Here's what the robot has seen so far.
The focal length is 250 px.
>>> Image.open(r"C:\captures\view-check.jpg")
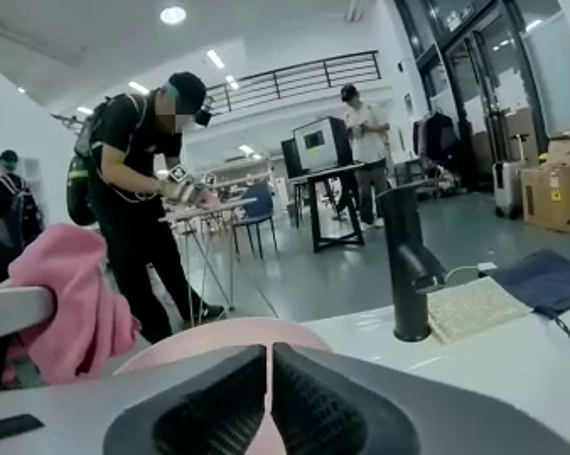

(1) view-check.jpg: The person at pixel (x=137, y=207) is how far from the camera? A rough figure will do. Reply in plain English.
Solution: I'd say 4 ft.
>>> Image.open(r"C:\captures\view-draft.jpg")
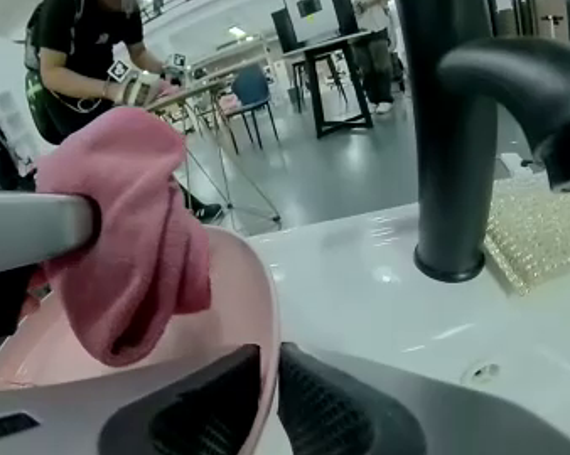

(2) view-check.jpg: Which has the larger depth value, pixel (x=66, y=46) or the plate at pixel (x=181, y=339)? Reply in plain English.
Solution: I think pixel (x=66, y=46).
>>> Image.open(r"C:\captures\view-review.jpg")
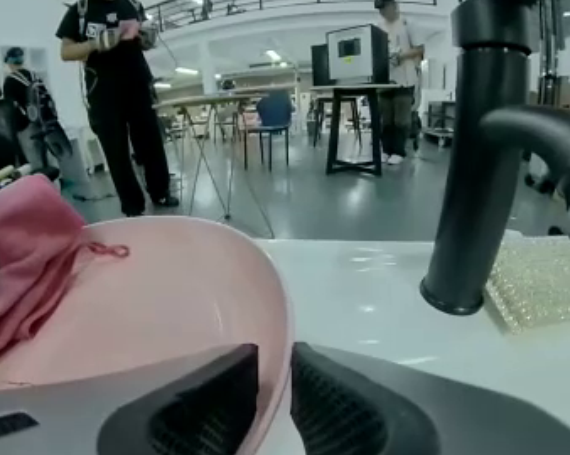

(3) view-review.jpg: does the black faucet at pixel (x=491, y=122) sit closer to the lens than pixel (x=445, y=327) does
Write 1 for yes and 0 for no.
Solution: 1
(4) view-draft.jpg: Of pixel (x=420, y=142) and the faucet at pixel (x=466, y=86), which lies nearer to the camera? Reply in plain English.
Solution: I'd say the faucet at pixel (x=466, y=86).
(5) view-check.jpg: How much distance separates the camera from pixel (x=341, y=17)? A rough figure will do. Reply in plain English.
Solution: I'd say 16 ft.
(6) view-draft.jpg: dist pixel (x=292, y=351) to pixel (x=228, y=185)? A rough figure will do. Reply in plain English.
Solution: Close to 6 ft.
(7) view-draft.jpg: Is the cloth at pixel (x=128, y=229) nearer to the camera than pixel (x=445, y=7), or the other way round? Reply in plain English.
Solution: Looks like pixel (x=445, y=7).
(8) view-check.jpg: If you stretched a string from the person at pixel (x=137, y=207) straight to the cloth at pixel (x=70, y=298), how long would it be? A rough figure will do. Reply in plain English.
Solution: That's roughly 4 ft.
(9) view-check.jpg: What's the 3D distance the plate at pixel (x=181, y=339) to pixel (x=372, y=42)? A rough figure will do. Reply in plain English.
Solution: ~22 ft
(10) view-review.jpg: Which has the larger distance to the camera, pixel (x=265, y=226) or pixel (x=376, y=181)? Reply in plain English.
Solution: pixel (x=376, y=181)
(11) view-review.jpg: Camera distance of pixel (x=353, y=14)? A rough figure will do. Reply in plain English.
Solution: Maybe 13 ft.
